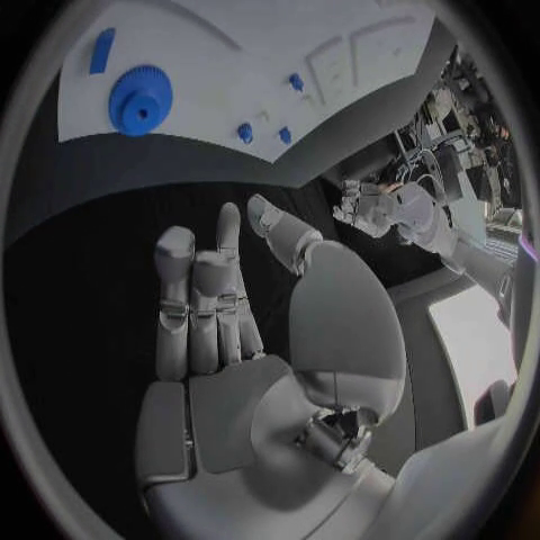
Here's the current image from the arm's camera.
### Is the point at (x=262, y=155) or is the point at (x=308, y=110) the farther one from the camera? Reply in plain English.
For the point at (x=262, y=155) versus the point at (x=308, y=110), the deeper object is the point at (x=262, y=155).

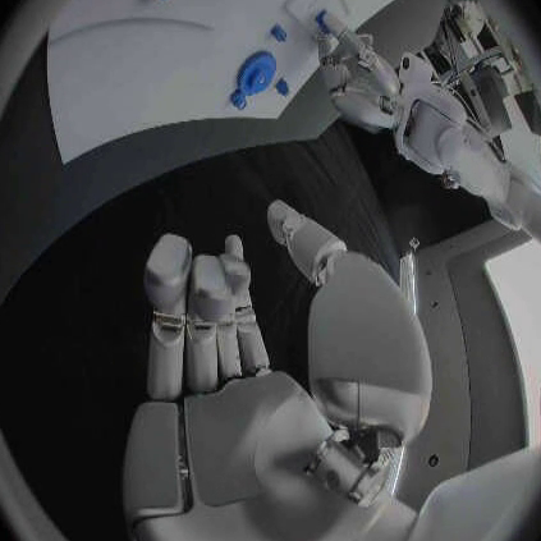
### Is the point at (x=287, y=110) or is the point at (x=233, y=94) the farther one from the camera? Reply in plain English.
For the point at (x=287, y=110) versus the point at (x=233, y=94), the deeper object is the point at (x=287, y=110).

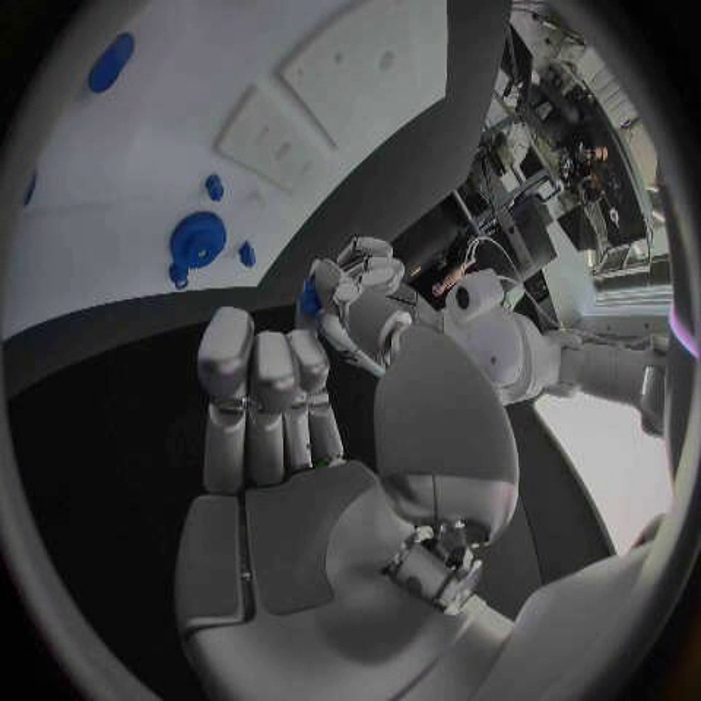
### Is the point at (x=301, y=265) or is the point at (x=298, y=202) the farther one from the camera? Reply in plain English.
For the point at (x=301, y=265) versus the point at (x=298, y=202), the deeper object is the point at (x=301, y=265).

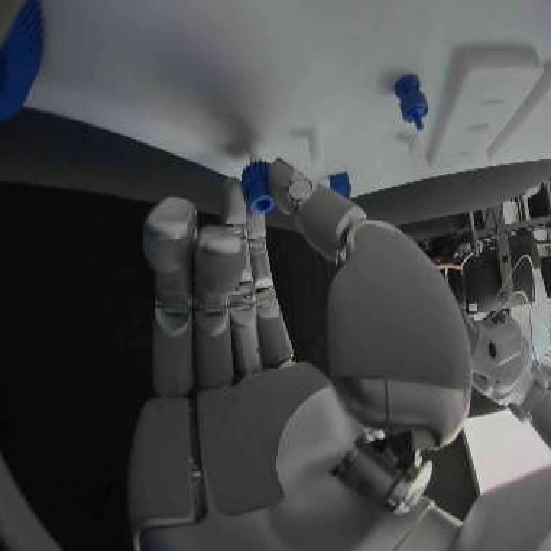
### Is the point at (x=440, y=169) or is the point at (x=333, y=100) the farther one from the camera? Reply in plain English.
For the point at (x=440, y=169) versus the point at (x=333, y=100), the deeper object is the point at (x=440, y=169).

